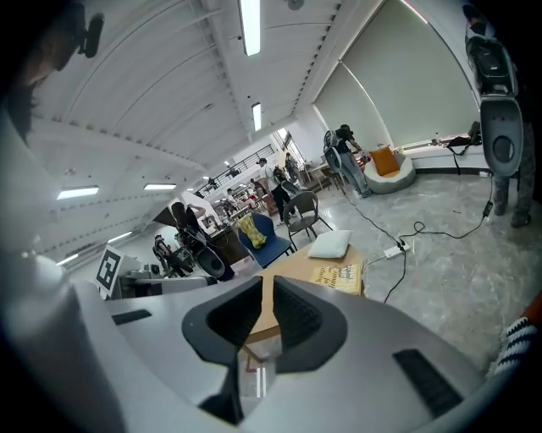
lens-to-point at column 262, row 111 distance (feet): 10
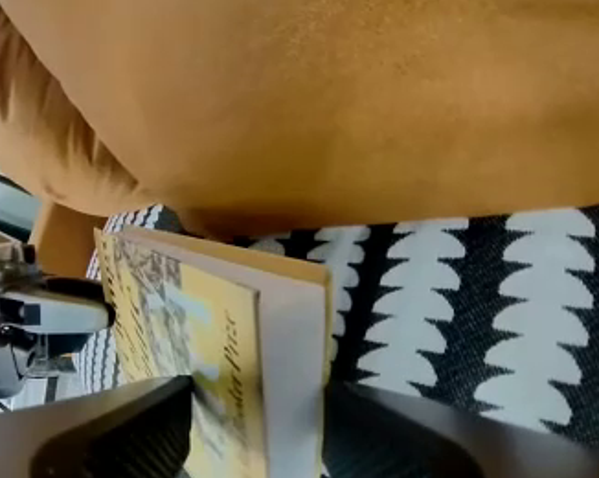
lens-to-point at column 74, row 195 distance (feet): 1
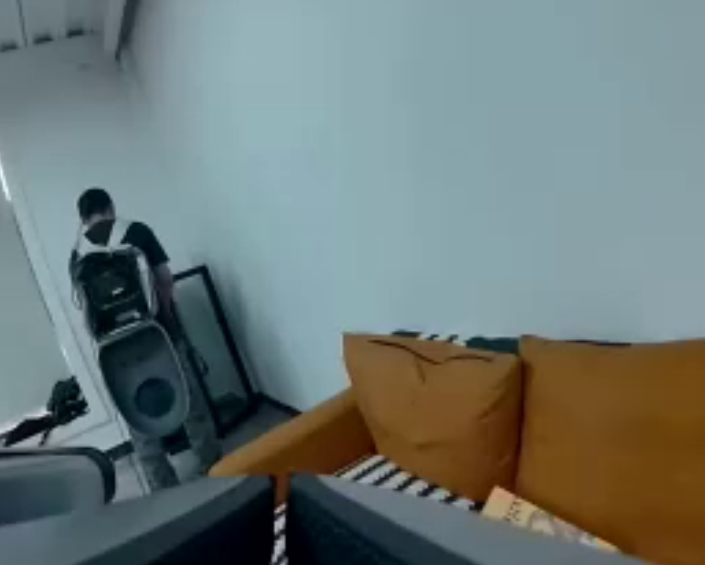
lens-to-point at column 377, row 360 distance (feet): 4
